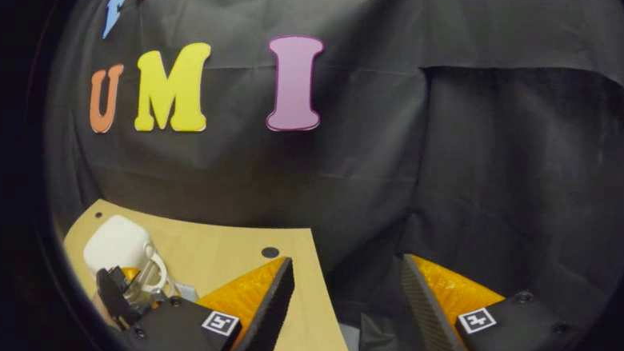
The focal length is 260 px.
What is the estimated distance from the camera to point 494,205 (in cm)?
65.3

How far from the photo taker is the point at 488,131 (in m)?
0.639

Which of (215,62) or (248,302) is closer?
(248,302)

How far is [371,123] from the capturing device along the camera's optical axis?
0.828 metres

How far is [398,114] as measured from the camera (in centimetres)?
83.1

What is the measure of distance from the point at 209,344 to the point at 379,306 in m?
1.313

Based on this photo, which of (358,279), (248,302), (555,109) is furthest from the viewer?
(358,279)

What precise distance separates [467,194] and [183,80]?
0.972m

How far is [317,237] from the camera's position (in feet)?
3.080

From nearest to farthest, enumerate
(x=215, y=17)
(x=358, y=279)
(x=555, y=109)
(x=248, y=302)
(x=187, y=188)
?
(x=248, y=302), (x=555, y=109), (x=215, y=17), (x=187, y=188), (x=358, y=279)

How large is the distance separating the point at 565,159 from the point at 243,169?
902 mm

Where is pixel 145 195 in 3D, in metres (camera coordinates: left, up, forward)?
(0.602, -0.086, 0.800)

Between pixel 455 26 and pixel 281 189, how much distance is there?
2.685ft

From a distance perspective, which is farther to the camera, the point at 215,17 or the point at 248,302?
the point at 215,17

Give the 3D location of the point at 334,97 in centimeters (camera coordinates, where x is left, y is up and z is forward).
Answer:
(-6.4, 27.0, 76.3)

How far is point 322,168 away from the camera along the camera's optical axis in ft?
2.766

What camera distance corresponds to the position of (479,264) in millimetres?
702

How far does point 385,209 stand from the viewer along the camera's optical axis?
948 mm

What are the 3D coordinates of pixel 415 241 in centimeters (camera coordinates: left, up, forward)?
(-40.6, -30.4, 96.1)

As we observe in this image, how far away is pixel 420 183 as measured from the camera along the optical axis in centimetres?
91.7

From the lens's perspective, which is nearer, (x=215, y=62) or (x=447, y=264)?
(x=215, y=62)

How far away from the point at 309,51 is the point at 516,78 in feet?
1.962

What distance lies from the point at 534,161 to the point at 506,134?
122 millimetres
